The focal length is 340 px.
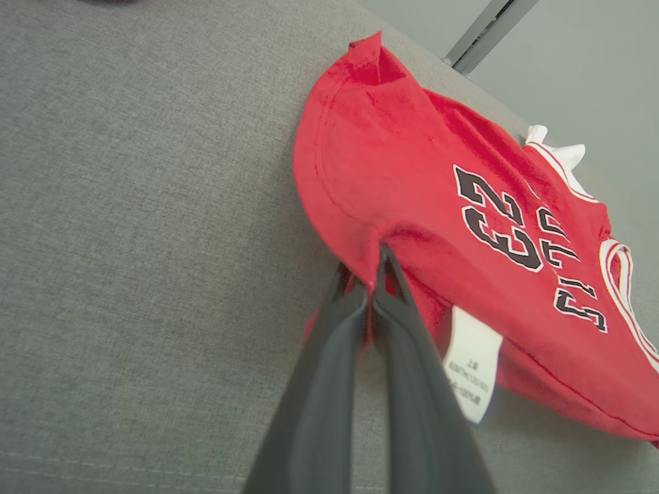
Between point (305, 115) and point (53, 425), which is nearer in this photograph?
point (53, 425)

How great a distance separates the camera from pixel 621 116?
0.785 meters

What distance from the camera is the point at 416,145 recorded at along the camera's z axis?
0.281 m

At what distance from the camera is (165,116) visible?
0.200m

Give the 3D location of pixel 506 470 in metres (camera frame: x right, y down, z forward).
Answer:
(0.123, 0.156, 0.224)

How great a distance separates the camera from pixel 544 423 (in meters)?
0.246

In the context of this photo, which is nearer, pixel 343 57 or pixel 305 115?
pixel 305 115

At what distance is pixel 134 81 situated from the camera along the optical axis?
0.657ft

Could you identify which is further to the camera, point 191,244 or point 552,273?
point 552,273

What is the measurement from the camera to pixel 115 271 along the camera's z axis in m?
0.164

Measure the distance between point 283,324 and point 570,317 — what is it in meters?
0.228

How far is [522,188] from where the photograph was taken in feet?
1.078

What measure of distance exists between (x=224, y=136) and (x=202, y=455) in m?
0.173

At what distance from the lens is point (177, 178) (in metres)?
0.189

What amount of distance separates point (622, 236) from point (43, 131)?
0.628 meters

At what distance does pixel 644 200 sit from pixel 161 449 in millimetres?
1388

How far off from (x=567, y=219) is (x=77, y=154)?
1.392ft

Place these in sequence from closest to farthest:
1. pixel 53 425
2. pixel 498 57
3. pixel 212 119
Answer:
pixel 53 425
pixel 212 119
pixel 498 57

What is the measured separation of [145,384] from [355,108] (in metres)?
0.224

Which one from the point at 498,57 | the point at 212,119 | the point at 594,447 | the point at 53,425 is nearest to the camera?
the point at 53,425

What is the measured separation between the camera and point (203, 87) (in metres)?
0.219

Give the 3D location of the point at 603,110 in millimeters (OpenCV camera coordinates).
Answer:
(709, -356, 784)

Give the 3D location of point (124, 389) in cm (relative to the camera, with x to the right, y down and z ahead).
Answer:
(-9.0, 6.3, 15.6)
